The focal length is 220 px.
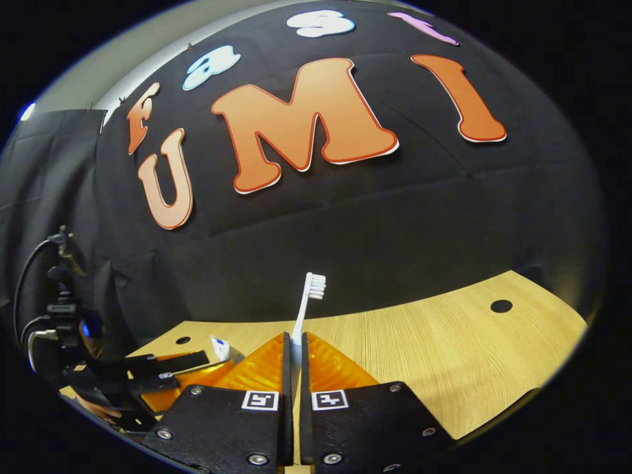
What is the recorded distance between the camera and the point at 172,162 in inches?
18.62

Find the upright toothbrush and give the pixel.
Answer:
[303,305]

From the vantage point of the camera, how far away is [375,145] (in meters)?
0.350

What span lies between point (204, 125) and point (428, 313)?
2.427ft

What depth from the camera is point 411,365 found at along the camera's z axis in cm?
25.1

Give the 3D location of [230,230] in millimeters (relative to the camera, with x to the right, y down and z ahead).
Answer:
(-210, -19, 491)

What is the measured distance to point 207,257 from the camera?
0.539 meters

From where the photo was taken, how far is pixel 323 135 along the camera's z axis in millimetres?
365

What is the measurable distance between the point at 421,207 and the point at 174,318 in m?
0.957

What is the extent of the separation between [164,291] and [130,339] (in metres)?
0.511

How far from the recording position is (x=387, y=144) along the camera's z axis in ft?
1.129

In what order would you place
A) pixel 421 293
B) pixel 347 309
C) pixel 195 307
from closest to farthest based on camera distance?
pixel 421 293 < pixel 347 309 < pixel 195 307

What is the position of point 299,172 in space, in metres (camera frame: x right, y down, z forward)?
(-0.031, -0.148, 0.405)

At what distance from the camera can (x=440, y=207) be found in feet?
1.188

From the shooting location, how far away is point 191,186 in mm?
481

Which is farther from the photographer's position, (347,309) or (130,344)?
(130,344)

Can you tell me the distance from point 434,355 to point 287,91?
0.632 meters
